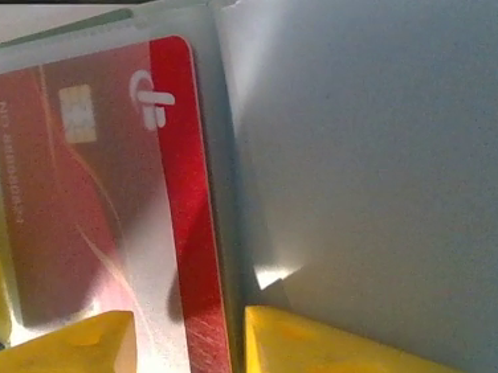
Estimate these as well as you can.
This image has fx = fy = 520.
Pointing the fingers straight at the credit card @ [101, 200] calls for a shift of 0.016 metres to the left and 0.018 metres up.
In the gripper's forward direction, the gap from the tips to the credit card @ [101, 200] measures 0.017 metres.
